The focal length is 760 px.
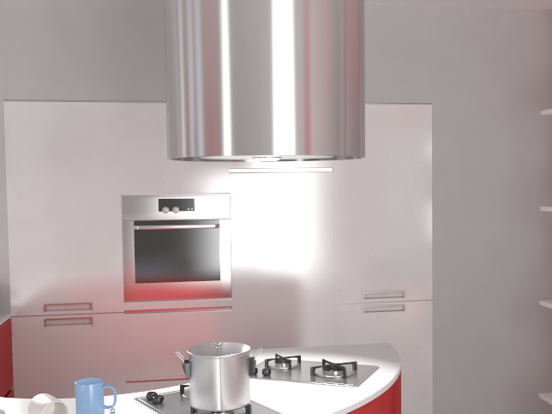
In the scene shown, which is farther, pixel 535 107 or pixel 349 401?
pixel 535 107

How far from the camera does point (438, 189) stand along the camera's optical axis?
4.49 meters

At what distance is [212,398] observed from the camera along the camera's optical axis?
217 cm

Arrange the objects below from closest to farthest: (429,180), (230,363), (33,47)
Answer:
(230,363)
(33,47)
(429,180)

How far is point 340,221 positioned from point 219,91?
2313 mm

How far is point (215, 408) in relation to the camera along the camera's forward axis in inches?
85.4

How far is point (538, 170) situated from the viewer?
4570mm

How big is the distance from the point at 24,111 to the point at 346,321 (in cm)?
214

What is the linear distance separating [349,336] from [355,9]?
2526mm

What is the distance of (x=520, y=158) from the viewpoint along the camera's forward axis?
4552mm

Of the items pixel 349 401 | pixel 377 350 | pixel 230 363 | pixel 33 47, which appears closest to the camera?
pixel 230 363

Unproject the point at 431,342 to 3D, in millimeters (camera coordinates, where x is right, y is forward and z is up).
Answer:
(937, 4516, -816)

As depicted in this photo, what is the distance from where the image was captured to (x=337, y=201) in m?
4.42

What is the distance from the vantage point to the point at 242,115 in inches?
86.4

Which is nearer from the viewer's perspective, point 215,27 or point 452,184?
point 215,27

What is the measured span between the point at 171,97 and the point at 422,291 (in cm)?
258

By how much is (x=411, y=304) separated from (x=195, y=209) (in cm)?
139

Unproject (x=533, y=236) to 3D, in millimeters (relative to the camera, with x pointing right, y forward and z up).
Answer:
(1577, 4577, -178)

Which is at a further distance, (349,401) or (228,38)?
(349,401)

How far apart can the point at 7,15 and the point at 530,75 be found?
3.00 m

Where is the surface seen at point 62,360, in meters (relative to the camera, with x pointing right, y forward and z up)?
(-1.18, 4.24, -0.85)

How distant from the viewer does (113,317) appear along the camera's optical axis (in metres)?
4.27

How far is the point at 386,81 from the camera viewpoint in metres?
4.43
